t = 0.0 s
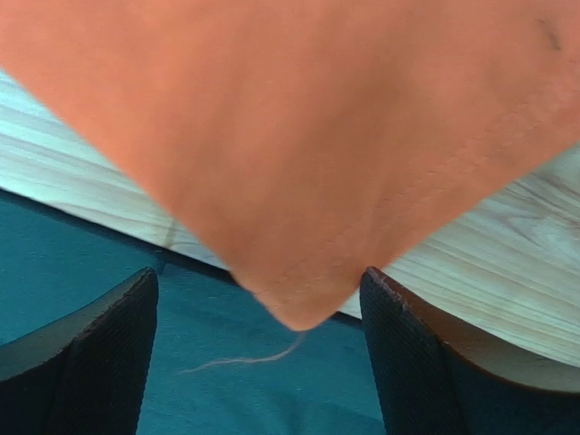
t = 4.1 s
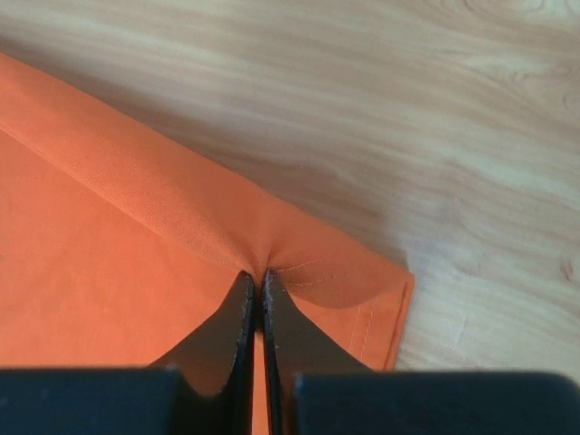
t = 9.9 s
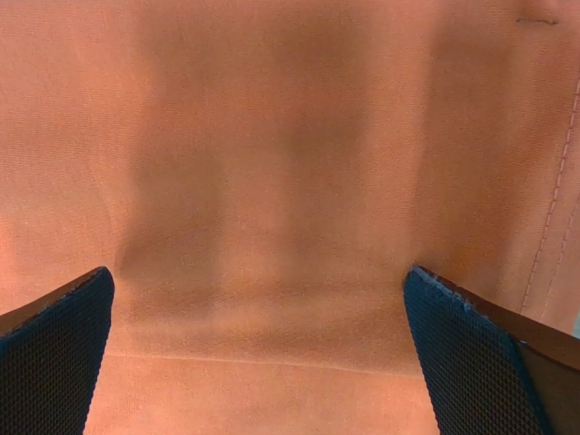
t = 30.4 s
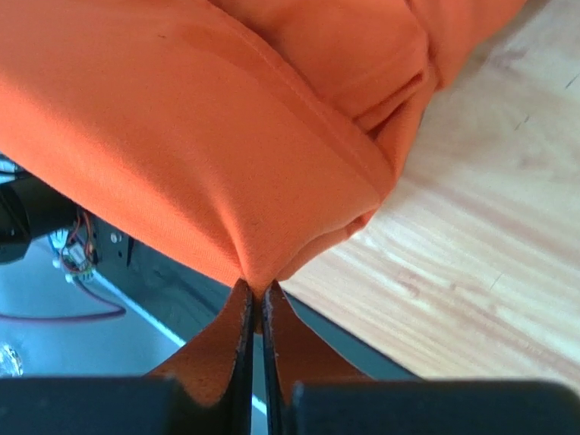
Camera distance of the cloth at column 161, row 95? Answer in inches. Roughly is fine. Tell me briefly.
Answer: Somewhere near 7 in.
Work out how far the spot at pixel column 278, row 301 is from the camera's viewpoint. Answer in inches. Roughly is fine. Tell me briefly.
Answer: Depth: 4 in.
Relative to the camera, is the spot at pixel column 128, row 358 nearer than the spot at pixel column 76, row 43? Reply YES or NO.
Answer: NO
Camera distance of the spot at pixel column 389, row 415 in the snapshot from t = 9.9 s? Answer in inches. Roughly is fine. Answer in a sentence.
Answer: The spot at pixel column 389, row 415 in the snapshot from t = 9.9 s sits about 7 in away.
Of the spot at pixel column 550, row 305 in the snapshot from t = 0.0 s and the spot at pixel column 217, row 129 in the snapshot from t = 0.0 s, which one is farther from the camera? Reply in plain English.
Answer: the spot at pixel column 550, row 305 in the snapshot from t = 0.0 s
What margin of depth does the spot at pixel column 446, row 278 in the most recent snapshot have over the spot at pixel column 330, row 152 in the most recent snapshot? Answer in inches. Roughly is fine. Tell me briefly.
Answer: Estimated 3 in.
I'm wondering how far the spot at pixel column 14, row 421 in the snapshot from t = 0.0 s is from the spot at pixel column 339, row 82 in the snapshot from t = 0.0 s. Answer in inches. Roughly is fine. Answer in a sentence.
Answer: I'd say 4 in.
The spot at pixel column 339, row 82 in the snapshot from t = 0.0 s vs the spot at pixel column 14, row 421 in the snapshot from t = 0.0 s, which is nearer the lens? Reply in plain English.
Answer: Looks like the spot at pixel column 14, row 421 in the snapshot from t = 0.0 s.
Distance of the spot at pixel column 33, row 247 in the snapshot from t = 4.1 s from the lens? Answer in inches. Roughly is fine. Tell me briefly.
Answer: About 10 in.
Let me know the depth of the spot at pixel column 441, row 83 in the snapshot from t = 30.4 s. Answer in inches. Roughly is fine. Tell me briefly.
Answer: 10 in from the camera.
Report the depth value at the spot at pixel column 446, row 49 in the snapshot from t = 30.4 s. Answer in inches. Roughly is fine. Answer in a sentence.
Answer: I'd say 9 in.
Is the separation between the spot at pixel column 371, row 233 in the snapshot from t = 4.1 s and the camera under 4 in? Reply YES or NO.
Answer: NO
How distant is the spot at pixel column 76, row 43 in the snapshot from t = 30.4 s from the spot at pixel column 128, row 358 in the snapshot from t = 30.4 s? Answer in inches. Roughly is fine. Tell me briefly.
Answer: Best guess: 17 in.
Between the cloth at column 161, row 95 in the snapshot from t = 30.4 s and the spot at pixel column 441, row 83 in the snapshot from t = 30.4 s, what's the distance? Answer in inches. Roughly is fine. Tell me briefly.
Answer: Close to 6 in.
